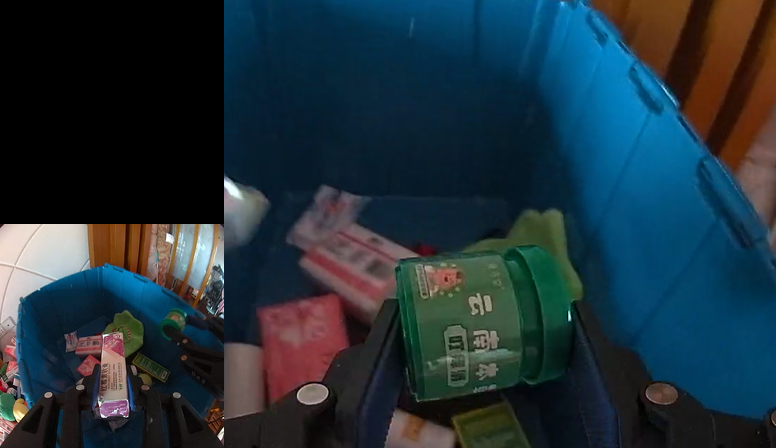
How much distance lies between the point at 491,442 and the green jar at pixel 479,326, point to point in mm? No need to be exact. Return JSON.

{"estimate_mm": 277}

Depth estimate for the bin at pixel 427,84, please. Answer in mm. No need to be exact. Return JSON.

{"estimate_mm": 481}

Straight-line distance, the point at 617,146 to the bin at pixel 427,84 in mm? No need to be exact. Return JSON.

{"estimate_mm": 260}

